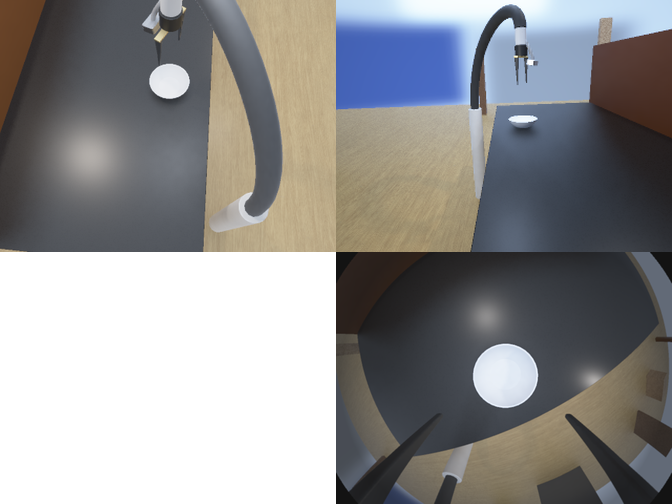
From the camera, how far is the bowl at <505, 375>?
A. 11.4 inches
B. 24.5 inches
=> A.
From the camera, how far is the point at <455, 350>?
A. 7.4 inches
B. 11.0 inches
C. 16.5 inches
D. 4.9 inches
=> B.
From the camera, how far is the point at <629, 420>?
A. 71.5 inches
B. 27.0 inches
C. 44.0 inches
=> C.
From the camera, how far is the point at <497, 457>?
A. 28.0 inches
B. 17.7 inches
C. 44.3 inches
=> C.
